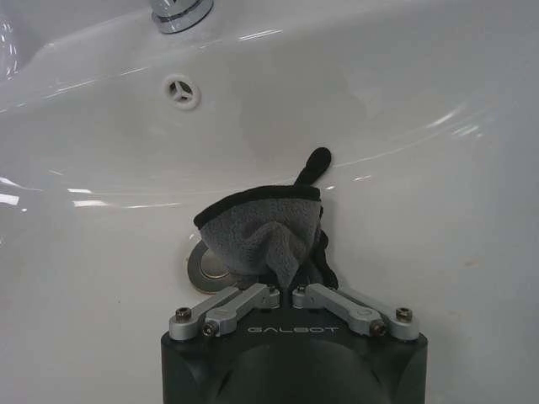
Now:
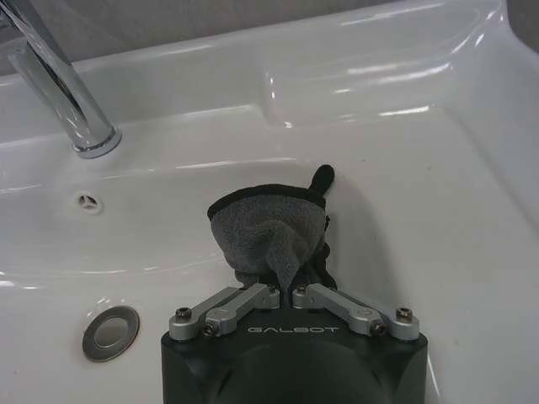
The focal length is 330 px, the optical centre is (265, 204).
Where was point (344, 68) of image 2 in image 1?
out of view
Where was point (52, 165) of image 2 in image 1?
[129, 49]
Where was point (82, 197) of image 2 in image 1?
[173, 84]
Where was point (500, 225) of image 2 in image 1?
out of view
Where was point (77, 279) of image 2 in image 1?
[171, 196]
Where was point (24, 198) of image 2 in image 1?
[101, 93]
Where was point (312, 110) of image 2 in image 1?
out of view
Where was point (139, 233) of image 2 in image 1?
[246, 133]
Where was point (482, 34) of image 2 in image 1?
out of view
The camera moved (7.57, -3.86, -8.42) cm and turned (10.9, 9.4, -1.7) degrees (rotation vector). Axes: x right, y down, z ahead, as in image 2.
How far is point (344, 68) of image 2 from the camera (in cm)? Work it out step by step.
Match in image 1: out of view, so can't triangulate
Depth by eye ≈ 31.8 cm
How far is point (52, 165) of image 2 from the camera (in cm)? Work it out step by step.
Match in image 1: (129, 49)
Lens distortion: small
Without the rotation = (129, 49) rotated by (-10.9, -9.4, 1.7) degrees = (77, 106)
Parallax in y = 106 − 165 = -59 px
Pixels from centre = 106 − 204 = -98 px
Depth = (focal length × move down − pixels from centre × move ahead) / parallax = (330 × (-3.86) − (-98) × (-8.42)) / (-59) = (-1273.8 − 825.16) / (-59) = -2098.96 / (-59) = 35.6 cm
